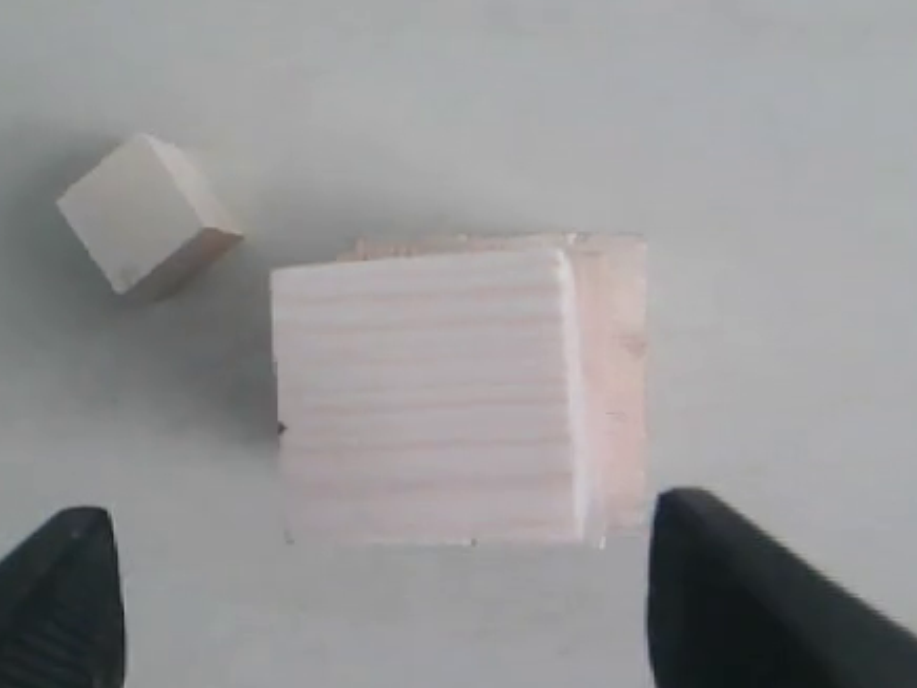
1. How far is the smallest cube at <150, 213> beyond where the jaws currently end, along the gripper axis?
23.6 centimeters
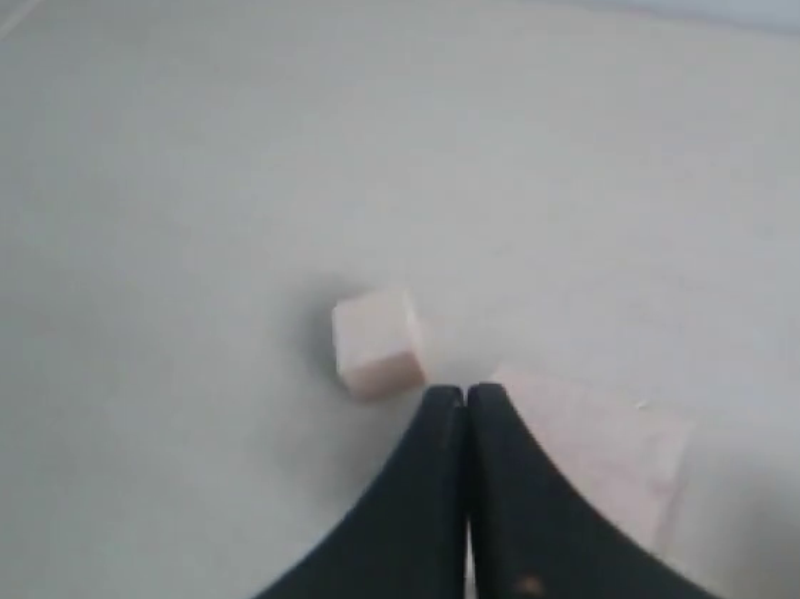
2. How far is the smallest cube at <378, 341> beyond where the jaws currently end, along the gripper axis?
21.9 centimeters
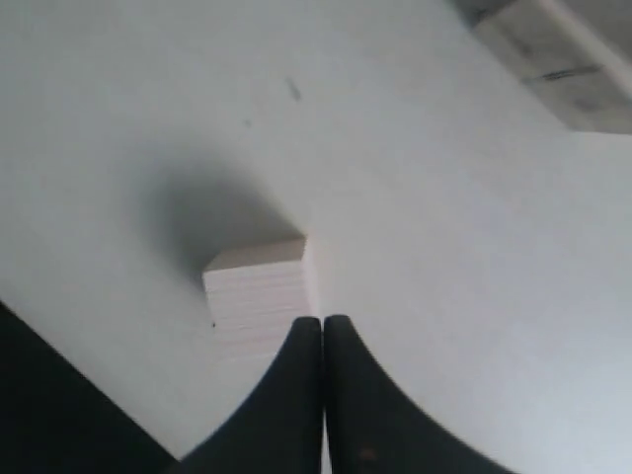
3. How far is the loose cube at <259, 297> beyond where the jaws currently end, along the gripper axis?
10.6 centimeters
